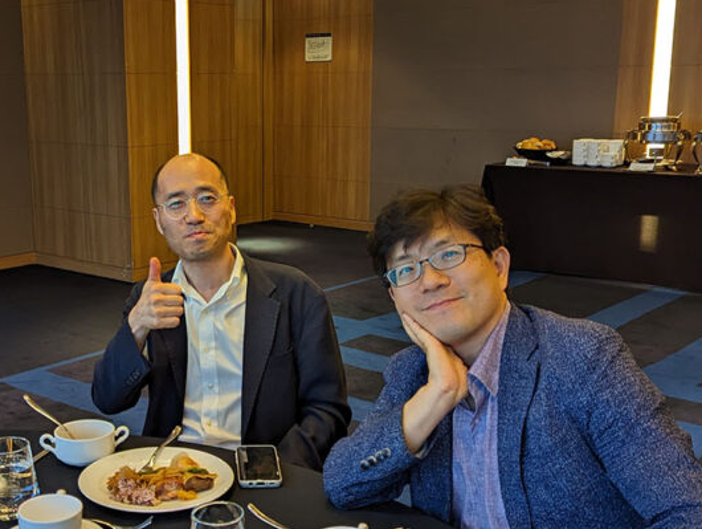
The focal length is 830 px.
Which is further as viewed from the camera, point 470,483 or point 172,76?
point 172,76

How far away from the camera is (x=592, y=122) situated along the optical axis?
26.8 ft

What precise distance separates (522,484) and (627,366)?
0.28 m

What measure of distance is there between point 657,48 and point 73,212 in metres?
5.45

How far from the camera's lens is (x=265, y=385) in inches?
89.4

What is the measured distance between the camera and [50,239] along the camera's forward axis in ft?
25.1

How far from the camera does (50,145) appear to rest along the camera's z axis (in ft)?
24.4

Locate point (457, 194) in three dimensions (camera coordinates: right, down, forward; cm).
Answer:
(21, -14, 169)

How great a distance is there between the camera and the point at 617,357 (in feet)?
5.23

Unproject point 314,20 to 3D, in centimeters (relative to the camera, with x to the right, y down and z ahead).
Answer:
(-45, -289, 986)

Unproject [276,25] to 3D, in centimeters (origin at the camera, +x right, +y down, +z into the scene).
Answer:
(-93, -294, 1017)

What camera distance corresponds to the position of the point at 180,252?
2.27 metres

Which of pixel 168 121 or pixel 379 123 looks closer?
pixel 168 121

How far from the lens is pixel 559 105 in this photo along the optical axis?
8346 mm

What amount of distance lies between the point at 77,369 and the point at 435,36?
573 centimetres

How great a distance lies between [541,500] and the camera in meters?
1.57

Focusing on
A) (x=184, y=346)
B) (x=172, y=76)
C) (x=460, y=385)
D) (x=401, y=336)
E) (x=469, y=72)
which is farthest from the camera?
(x=469, y=72)

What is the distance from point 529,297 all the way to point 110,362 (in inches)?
201

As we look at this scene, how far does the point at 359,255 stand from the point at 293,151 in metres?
2.43

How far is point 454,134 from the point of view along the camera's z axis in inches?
356

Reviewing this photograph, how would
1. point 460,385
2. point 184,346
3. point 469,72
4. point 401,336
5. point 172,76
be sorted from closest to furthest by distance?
point 460,385
point 184,346
point 401,336
point 172,76
point 469,72

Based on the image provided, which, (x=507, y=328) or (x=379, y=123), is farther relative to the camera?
(x=379, y=123)

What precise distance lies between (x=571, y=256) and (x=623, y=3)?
2359 mm
